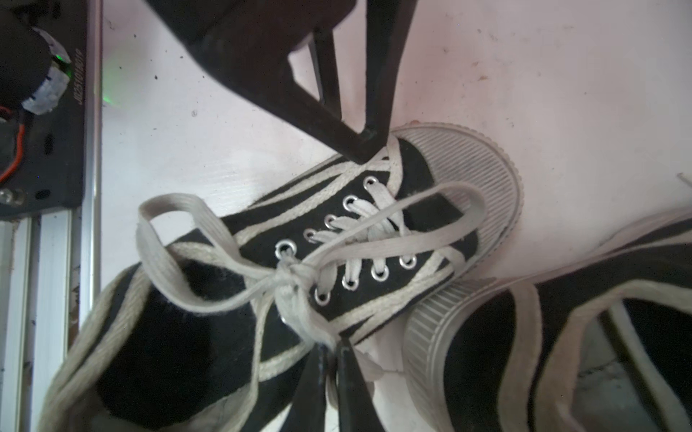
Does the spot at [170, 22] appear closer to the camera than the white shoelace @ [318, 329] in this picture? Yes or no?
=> Yes.
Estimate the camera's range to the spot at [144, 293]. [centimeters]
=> About 9.8 centimeters.
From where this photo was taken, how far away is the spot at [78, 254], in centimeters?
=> About 17.1 centimeters.
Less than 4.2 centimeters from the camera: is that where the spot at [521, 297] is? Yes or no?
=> No.
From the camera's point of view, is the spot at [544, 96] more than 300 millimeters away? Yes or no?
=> No.
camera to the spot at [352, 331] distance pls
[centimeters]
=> About 10.3 centimeters.
